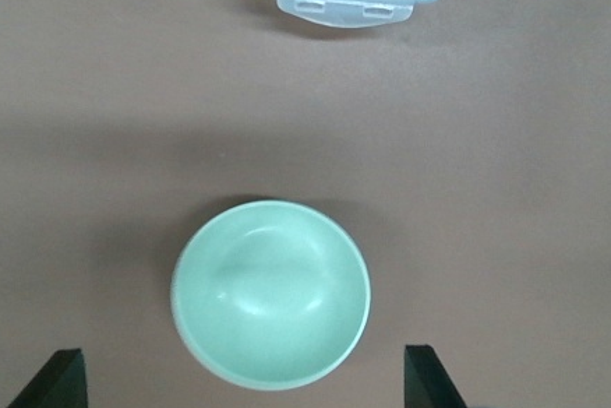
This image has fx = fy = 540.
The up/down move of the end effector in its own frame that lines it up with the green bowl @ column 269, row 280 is 0.058 m down.
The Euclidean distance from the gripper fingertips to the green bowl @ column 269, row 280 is 0.245 m.
